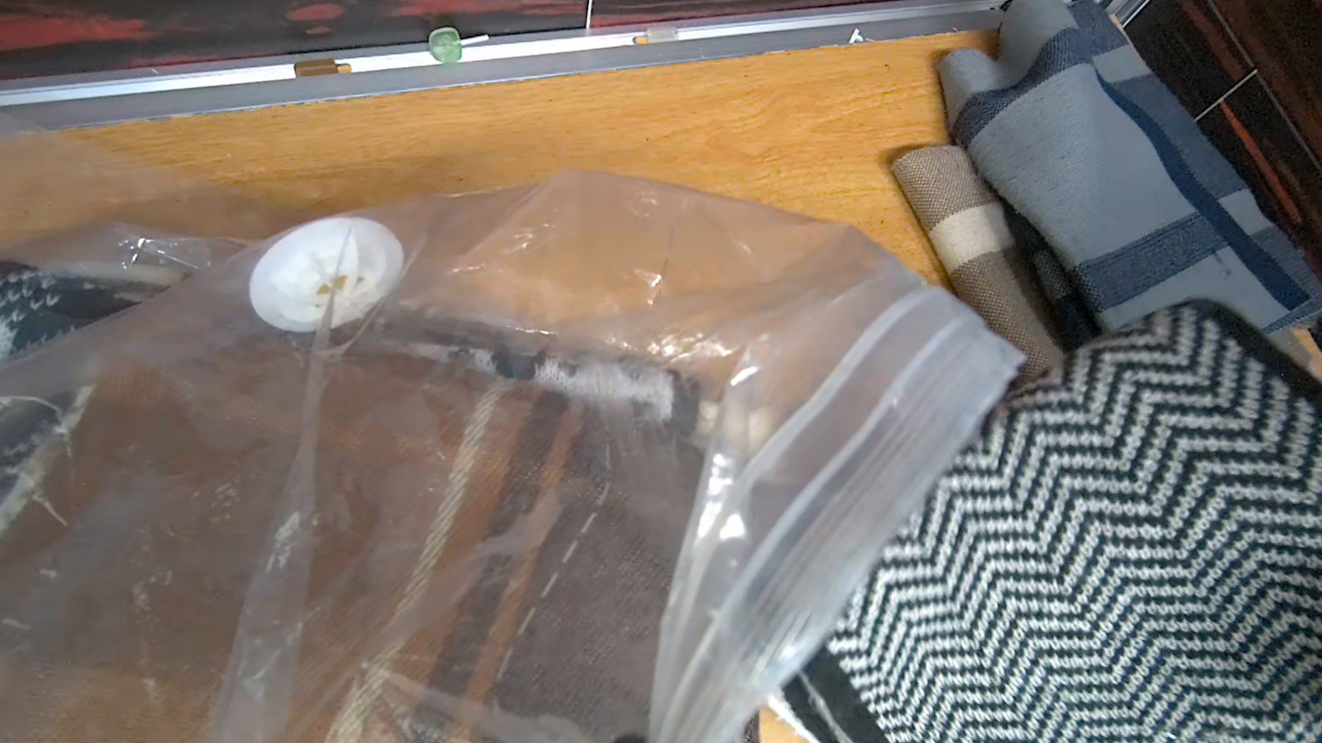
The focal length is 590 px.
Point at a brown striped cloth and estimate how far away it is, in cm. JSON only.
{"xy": [961, 216], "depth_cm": 40.4}
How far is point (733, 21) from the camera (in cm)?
45.9
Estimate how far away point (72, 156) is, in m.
0.339
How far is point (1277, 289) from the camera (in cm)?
38.5
